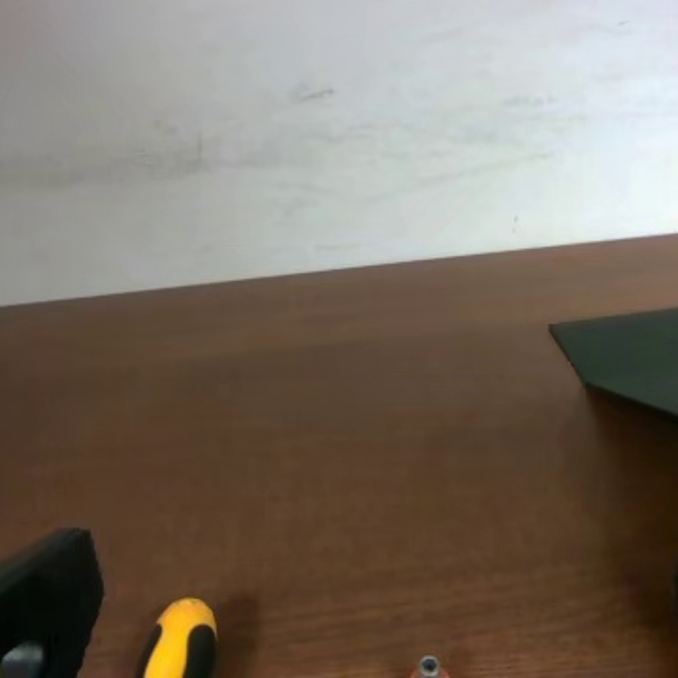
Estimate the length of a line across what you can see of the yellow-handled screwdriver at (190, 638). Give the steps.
Actual size ≈ 2.5 cm
Edges: (151, 638), (215, 638)
Size in the image = 215 − 151 = 64 px
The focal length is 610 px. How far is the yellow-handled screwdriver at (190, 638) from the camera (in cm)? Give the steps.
Depth = focal length × actual size / size in the image = 610 × 2.5 / 64 = 23.8 cm
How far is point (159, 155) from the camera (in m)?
0.57
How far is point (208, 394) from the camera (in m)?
0.45
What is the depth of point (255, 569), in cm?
30.7
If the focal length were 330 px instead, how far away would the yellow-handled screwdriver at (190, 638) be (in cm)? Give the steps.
Depth = focal length × actual size / size in the image = 330 × 2.5 / 64 = 12.9 cm
